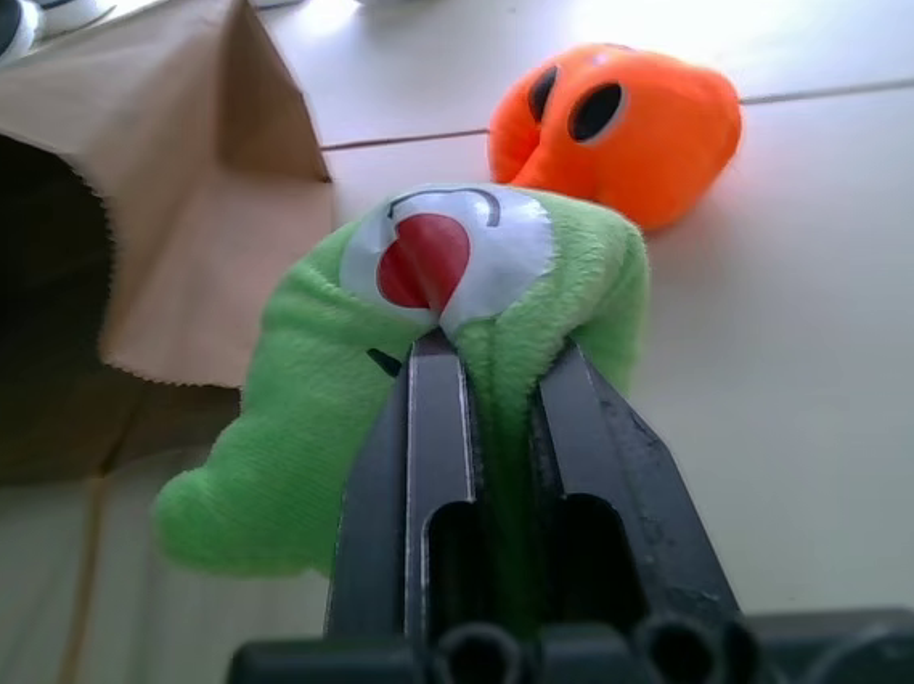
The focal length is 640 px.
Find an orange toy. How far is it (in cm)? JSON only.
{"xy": [628, 130], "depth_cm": 19.3}
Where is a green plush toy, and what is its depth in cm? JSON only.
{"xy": [519, 270], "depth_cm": 9.1}
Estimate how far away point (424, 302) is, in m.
0.101
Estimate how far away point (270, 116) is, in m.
0.245
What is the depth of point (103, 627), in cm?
16.6
